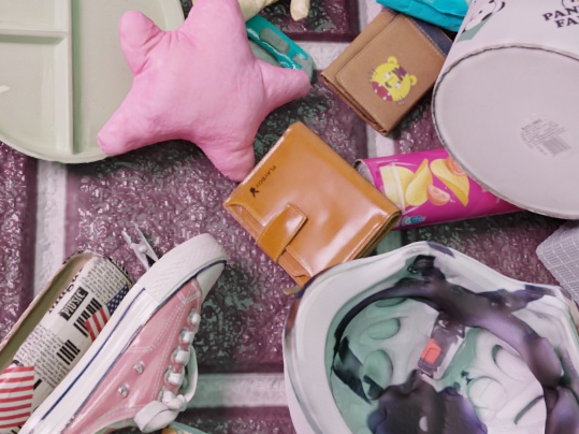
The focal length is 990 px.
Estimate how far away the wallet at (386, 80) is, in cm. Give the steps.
Edges: (440, 27), (358, 115)
Actual size ≈ 11.6 cm
Size in the image = √((440 - 358)² + (115 - 27)²) = 120 px
Distance from the camera = focal length × actual size / size in the image = 990 × 11.6 / 120 = 95.7 cm
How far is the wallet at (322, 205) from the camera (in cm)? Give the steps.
Edges: (261, 158), (368, 254)
Actual size ≈ 12.5 cm
Size in the image = √((368 - 261)² + (254 - 158)²) = 144 px
Distance from the camera = focal length × actual size / size in the image = 990 × 12.5 / 144 = 85.9 cm
